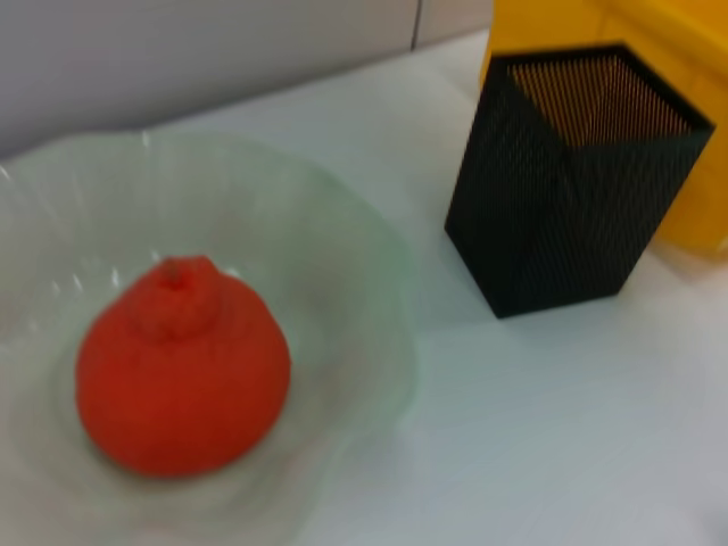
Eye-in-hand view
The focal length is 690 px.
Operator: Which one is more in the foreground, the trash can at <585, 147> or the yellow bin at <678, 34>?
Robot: trash can
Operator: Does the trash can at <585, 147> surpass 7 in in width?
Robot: No
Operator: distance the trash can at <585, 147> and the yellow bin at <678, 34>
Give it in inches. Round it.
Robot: 4
